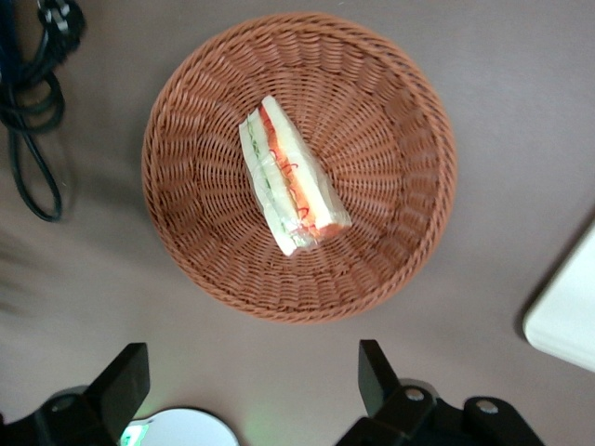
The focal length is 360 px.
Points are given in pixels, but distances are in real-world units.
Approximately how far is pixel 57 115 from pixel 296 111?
0.820 ft

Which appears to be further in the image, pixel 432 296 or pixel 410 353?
pixel 410 353

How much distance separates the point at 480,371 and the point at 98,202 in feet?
1.68

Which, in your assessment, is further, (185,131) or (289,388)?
(289,388)

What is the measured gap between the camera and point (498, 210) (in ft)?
1.28

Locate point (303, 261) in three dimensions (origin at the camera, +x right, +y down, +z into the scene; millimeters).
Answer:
(4, 38, 407)

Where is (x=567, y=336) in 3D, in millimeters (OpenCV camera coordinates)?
(322, 131, 431)

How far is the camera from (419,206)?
35.2 cm

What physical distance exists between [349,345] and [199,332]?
0.630 ft

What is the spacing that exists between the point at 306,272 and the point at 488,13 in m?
0.31

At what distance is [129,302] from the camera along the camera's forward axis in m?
0.45

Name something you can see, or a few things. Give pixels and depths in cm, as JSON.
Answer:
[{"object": "sandwich", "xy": [290, 177], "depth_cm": 29.1}]

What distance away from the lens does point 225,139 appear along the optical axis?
0.37 metres

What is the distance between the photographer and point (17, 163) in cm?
39.5

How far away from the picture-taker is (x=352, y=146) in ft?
1.17

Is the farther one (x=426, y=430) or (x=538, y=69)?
(x=538, y=69)

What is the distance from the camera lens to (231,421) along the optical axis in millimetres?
508

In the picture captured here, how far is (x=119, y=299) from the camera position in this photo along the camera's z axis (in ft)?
1.49
